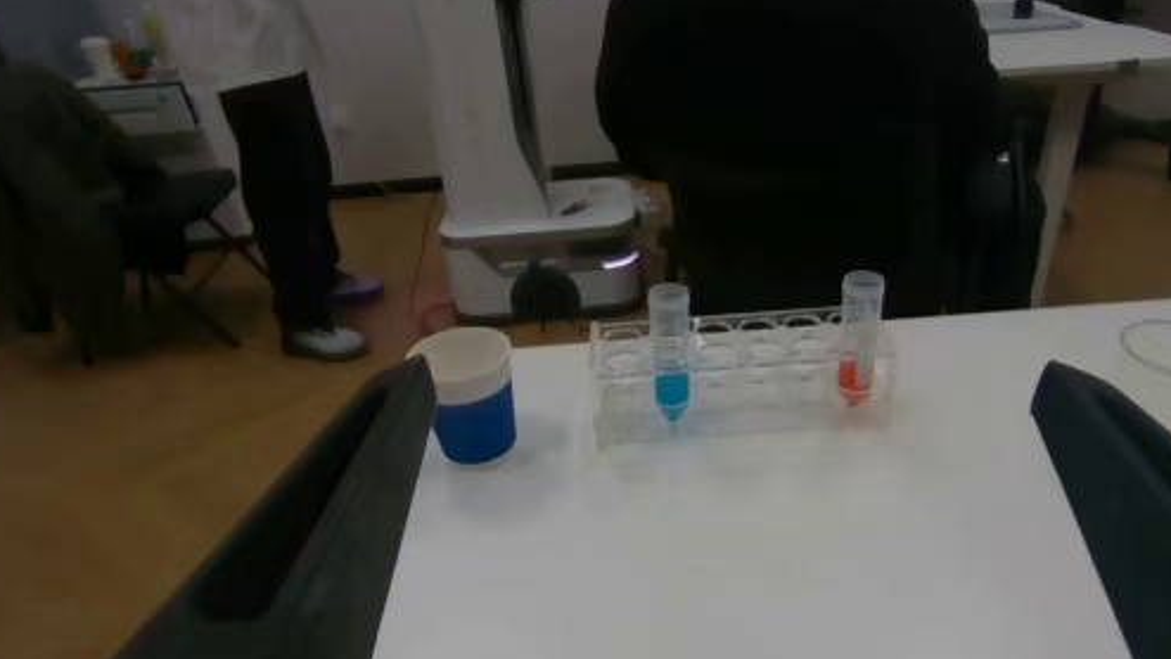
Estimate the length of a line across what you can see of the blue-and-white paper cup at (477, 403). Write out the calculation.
True size ≈ 10.1 cm
Opposite edges: (452, 330), (496, 455)
Size in pixels = √((496 - 452)² + (455 - 330)²) = 133 px
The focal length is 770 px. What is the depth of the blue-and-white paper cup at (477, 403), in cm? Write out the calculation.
Depth = focal length × true size / size in pixels = 770 × 10.1 / 133 = 58.5 cm
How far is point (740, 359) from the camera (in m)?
0.70
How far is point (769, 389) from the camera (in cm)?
63.6
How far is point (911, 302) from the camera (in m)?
1.21
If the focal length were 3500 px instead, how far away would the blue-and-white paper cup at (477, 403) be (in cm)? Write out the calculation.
Depth = focal length × true size / size in pixels = 3500 × 10.1 / 133 = 265.8 cm
